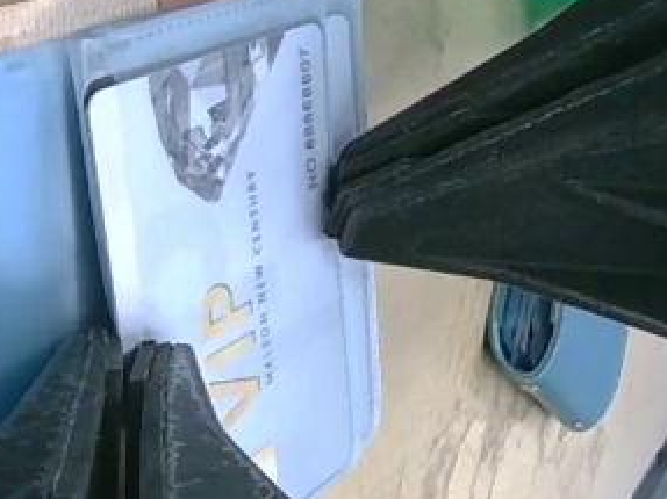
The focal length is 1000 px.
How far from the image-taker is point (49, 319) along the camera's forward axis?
5.26 inches

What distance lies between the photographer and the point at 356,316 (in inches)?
7.70

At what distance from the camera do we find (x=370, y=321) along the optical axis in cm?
20.1

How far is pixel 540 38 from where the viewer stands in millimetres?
170

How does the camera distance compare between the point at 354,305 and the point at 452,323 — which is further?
the point at 452,323

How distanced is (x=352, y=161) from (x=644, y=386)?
1.447 ft

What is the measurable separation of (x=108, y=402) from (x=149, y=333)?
0.106 ft

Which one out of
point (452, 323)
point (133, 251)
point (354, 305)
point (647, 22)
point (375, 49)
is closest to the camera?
point (133, 251)

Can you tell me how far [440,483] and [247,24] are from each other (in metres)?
0.189

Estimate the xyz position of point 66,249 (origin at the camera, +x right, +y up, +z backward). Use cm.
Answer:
(-3.7, 0.0, -13.5)

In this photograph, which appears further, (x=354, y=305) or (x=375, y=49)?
(x=375, y=49)

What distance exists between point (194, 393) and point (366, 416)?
9.3cm

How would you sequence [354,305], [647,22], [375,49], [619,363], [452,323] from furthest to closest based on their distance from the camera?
1. [619,363]
2. [452,323]
3. [375,49]
4. [354,305]
5. [647,22]

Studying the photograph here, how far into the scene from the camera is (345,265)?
0.189 metres

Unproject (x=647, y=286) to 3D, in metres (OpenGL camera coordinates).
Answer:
(0.053, -0.006, -0.182)

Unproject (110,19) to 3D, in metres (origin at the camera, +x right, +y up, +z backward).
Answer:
(-0.034, 0.035, -0.149)

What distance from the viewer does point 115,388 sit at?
0.121m

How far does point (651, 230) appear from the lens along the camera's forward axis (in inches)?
6.89

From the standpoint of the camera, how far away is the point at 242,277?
16.3 cm

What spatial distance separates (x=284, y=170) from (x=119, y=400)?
0.061 meters

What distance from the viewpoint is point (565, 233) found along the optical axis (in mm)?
174

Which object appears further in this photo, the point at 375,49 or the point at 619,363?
the point at 619,363

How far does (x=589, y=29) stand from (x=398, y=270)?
0.110 metres
